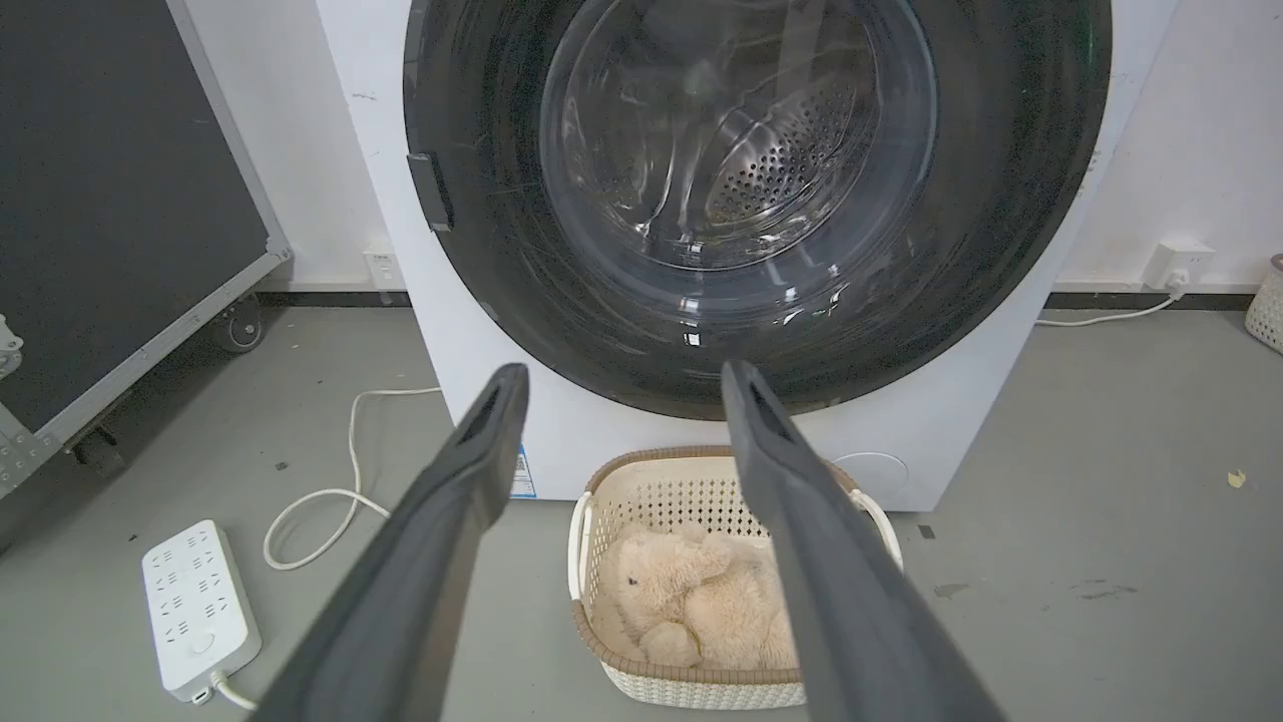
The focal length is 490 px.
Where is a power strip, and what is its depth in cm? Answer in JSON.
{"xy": [206, 638], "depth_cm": 54.5}
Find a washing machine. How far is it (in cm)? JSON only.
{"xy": [702, 182], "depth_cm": 43.6}
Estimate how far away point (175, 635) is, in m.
0.55
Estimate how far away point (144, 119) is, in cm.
76.6
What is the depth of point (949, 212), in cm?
36.8
